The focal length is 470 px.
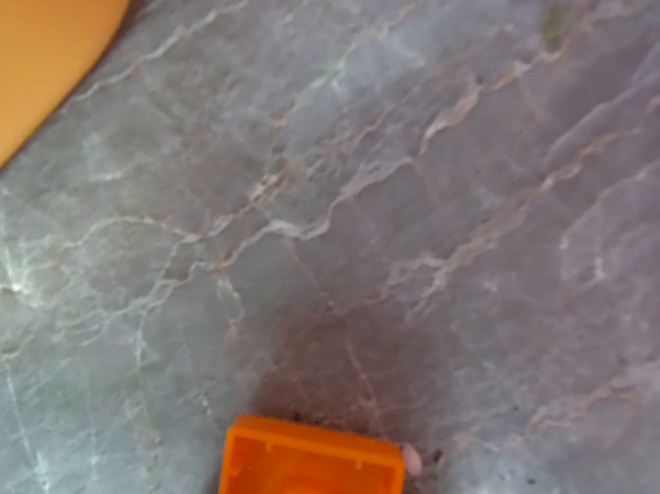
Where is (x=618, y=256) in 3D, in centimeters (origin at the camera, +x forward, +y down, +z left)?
(9.6, 0.2, -5.5)

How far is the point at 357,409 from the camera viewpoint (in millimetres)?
94

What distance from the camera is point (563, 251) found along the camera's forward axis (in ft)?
0.32

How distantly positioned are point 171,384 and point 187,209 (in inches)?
1.36

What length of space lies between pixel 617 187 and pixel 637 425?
4.3 cm

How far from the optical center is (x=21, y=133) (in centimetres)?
8.5

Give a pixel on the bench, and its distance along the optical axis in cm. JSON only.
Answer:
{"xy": [574, 181], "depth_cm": 9.7}

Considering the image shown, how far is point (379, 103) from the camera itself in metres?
0.10

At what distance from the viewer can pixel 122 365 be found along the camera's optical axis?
0.10 meters

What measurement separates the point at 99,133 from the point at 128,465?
6.6cm

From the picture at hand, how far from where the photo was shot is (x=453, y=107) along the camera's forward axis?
97mm

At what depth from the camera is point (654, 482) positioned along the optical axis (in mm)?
94

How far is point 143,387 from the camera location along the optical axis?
95 mm

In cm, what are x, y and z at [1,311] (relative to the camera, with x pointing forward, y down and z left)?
(9.5, 1.3, 7.1)

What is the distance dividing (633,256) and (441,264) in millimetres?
36
